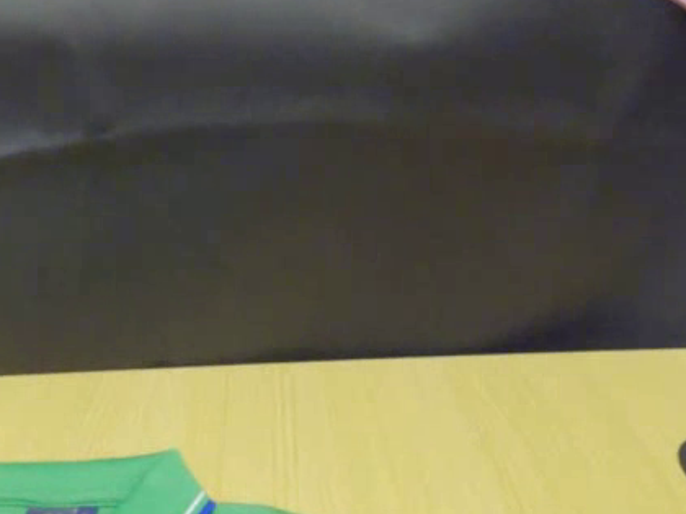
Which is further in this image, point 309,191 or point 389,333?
point 389,333

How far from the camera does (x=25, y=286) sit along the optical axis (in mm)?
306

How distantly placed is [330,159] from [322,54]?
0.073m

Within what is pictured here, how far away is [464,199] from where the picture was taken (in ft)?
1.124

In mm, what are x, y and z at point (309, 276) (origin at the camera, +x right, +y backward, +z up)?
(-22, -348, -15)

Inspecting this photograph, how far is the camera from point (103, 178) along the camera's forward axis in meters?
0.290

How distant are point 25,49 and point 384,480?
0.346 meters

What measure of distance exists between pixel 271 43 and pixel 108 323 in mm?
241

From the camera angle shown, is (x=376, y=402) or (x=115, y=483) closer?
(x=115, y=483)

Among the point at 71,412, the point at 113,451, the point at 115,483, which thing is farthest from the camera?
the point at 71,412

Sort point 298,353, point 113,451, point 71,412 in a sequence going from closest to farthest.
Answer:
point 113,451 → point 71,412 → point 298,353

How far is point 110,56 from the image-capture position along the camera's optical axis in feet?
0.866

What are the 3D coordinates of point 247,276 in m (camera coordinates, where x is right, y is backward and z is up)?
(-0.062, -0.339, -0.015)

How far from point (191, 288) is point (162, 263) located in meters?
0.027

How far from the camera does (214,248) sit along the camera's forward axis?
0.324 meters

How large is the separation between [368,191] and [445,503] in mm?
206

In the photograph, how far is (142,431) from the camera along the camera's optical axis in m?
0.285

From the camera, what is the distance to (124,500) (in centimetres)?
22.0

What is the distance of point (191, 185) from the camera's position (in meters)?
0.304

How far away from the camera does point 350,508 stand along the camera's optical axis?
0.798 feet

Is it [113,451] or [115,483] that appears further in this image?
[113,451]

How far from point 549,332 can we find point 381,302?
15.7cm

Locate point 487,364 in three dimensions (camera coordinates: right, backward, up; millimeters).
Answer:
(118, -397, -84)
